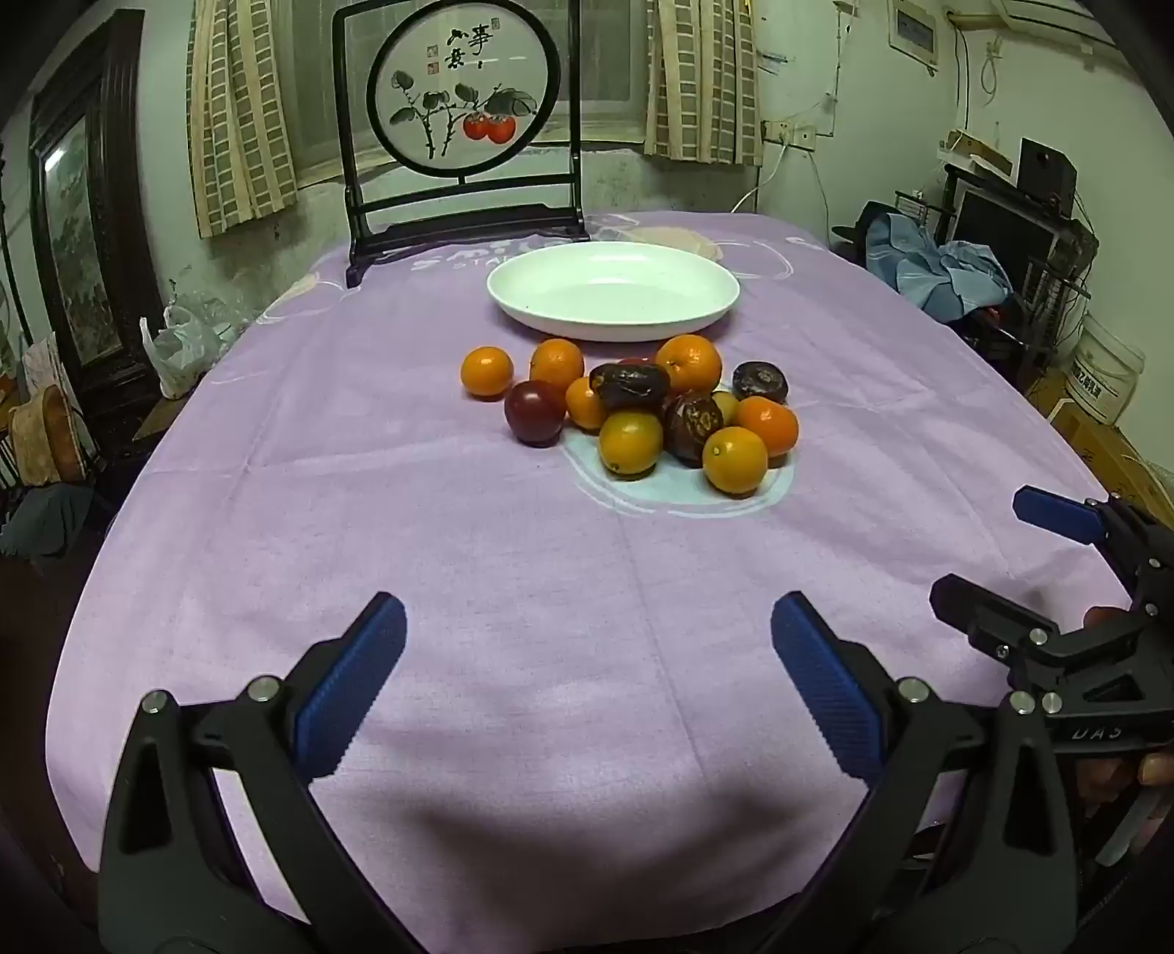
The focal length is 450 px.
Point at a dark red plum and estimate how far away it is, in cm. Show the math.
Location: (534, 413)
Edge pixels: (534, 379), (534, 447)
Span in the image = 447 - 379 = 68 px
Real span: about 4.2 cm
Distance from the camera = focal length * real span / span in the image = 450 * 4.2 / 68 = 27.8 cm
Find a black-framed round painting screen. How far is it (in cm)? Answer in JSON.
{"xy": [463, 111], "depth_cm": 47.7}
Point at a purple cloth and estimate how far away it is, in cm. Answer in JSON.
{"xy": [514, 573], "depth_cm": 21.7}
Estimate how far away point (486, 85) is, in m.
0.447
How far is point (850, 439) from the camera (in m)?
0.288
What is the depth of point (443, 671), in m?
0.177
